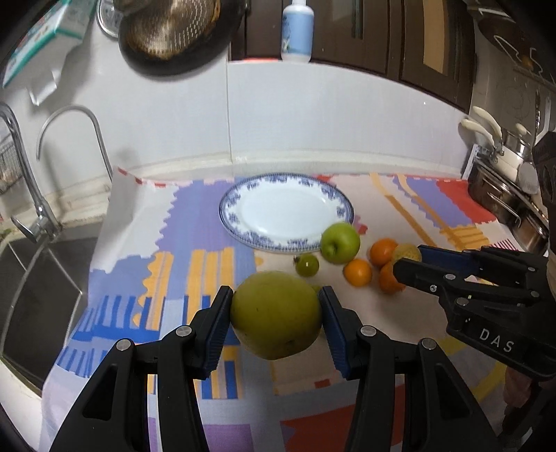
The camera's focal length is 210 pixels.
Along the camera's viewing axis, the spot at pixel x=334, y=110 is 366 mm out.
The range from the camera to the cloth at pixel x=195, y=216 is 341 mm.
Measured from the camera, the green apple at pixel x=340, y=242 is 235 mm away.
The spot at pixel x=297, y=329 appears at a camera distance of 90 mm.
The segment joining the large green pear at pixel x=276, y=314 and the small green fruit at pixel x=308, y=265 has a length of 155 mm.
The blue-rimmed white plate at pixel x=240, y=216 sits 331 mm from the camera.
